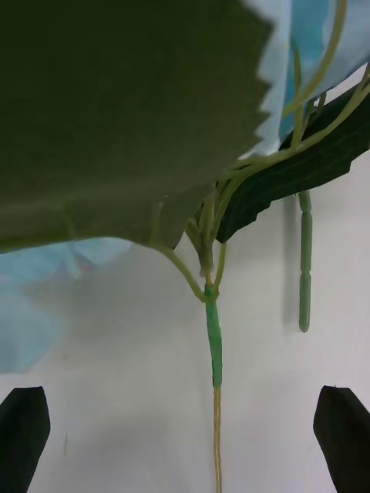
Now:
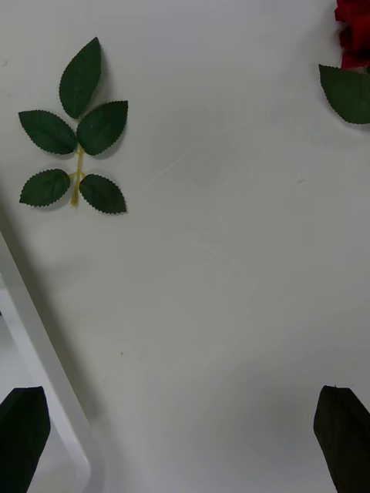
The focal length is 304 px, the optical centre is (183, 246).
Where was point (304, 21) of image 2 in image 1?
out of view
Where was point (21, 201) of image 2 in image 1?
out of view
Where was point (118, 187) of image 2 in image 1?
out of view
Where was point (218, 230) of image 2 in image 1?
out of view
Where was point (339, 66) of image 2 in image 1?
out of view
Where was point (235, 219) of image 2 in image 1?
out of view
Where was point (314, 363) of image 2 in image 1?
out of view
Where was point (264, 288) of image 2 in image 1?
out of view
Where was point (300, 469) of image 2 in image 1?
out of view
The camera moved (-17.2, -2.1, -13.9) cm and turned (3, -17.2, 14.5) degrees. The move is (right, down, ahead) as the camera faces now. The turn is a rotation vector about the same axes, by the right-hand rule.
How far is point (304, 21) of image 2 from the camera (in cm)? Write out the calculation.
Match in image 1: out of view, so can't triangulate
Depth by eye ≈ 27.2 cm
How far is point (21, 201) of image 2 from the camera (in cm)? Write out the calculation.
Match in image 1: out of view, so can't triangulate
Depth by eye ≈ 26.4 cm
